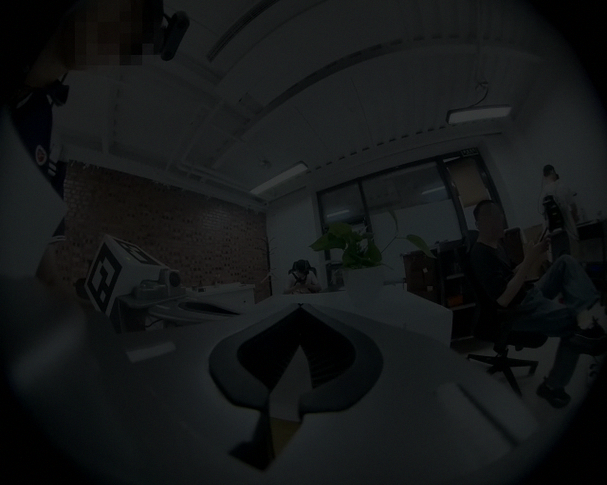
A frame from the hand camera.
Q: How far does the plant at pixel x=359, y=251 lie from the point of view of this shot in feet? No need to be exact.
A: About 1 foot
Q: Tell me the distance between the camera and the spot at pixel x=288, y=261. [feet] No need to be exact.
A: About 10 feet
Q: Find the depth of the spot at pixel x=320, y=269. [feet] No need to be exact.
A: About 9 feet
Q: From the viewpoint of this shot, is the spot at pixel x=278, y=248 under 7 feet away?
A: No
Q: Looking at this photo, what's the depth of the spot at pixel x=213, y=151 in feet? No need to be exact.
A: About 6 feet
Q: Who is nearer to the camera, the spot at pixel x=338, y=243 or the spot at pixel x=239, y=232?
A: The spot at pixel x=338, y=243
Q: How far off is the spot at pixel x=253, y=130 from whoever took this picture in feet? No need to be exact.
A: About 5 feet
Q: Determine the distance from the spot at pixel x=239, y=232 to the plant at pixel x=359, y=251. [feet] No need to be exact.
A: About 10 feet
